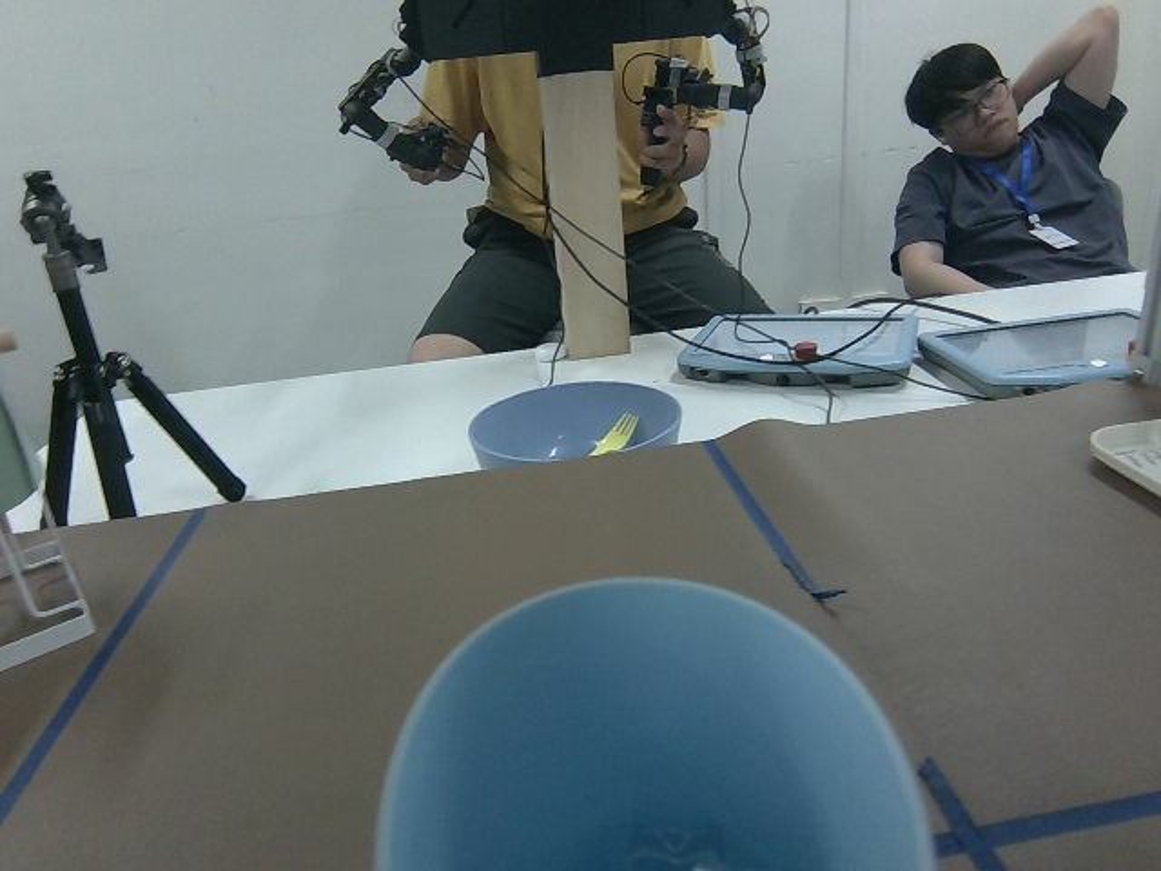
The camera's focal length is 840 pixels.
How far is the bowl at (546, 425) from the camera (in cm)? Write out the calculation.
Actual size ~ 19.5 cm
Edges: (470, 435), (679, 405)
Size in pixels = sqrt((679 - 470)**2 + (435 - 405)**2) = 211 px
Distance from the camera = focal length * actual size / size in pixels = 840 * 19.5 / 211 = 77.6 cm
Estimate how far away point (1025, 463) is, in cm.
58.8
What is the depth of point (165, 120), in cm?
216.5
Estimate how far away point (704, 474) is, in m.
0.62
